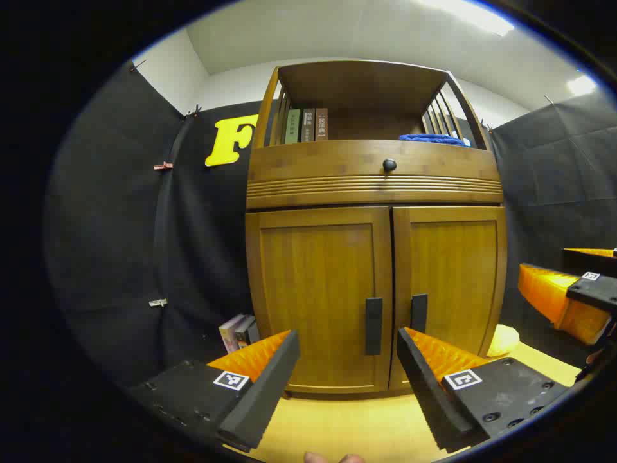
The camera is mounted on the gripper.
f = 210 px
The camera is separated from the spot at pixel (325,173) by 387 millimeters.
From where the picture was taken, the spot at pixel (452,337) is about 313 millimeters away.
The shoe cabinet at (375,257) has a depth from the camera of 365 millimeters.
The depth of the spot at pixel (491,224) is 309 millimeters.
